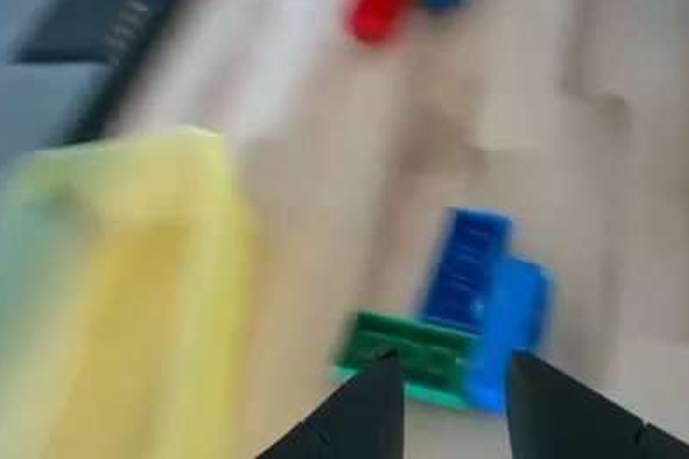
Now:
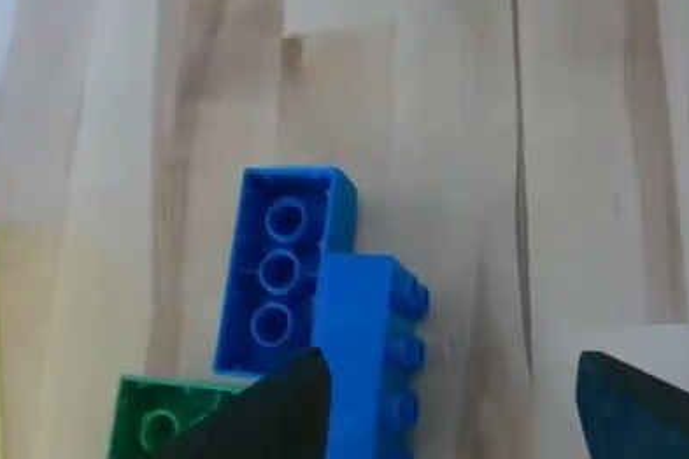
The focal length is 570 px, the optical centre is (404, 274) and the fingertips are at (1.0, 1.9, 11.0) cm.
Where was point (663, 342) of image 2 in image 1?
out of view
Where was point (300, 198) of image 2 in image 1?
[485, 231]
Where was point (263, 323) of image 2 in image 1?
[451, 295]
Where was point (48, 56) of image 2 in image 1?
[312, 129]
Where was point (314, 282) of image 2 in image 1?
[486, 278]
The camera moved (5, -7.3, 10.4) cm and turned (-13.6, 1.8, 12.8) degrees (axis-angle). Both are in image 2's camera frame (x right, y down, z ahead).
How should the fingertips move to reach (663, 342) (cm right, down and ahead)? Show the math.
In image 1: out of view, so can't triangulate
Depth by eye: about 15.7 cm
Right of the camera = (x - centre x) * depth / focal length = (663 - 404) * 15.7 / 570 = 7.1 cm
Down from the camera = (y - centre y) * depth / focal length = (342 - 274) * 15.7 / 570 = 1.9 cm
From the fingertips = (right, down, depth) - fingertips = (7.1, 1.9, 15.7) - (1.0, 1.9, 11.0) = (6.1, 0.0, 4.7) cm
Would closing now pinch that exact spot? no
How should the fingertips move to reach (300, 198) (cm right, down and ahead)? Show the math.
In image 1: (485, 231)
Lens distortion: small
With the camera's turn undone = (485, 231) rotated by (13.6, -1.8, -12.8) degrees = (443, 75)
Shift in x = 443 - 300 = 143 px
Pixels from centre = 443 - 404 = 39 px
Depth = (focal length * move right - pixels from centre * move ahead) / shift = (570 * 5 - 39 * 10.4) / 143 = (2850 - 405.6) / 143 = 2444.4 / 143 = 17.1 cm
Right of the camera = (x - centre x) * depth / focal length = (300 - 404) * 17.1 / 570 = -3.1 cm
Down from the camera = (y - centre y) * depth / focal length = (198 - 274) * 17.1 / 570 = -2.3 cm
From the fingertips = (right, down, depth) - fingertips = (-3.1, -2.3, 17.1) - (1.0, 1.9, 11.0) = (-4.1, -4.2, 6.1) cm
Would closing now pinch that exact spot? no
